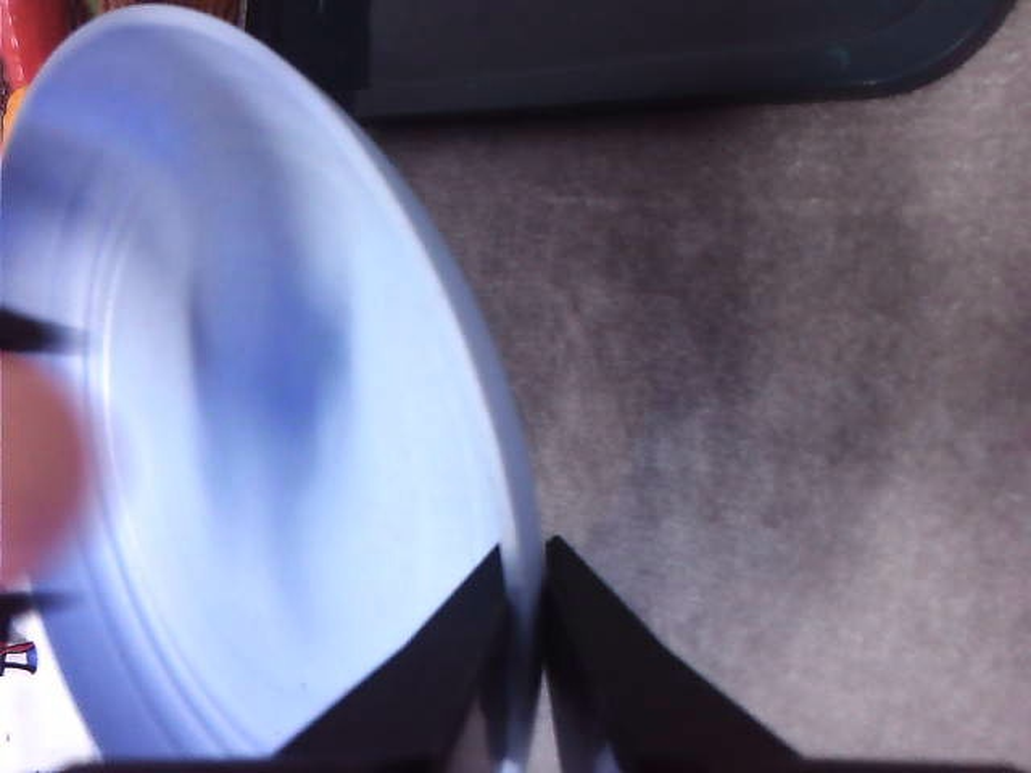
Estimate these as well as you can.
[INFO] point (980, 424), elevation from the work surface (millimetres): 0
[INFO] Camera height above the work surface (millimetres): 175
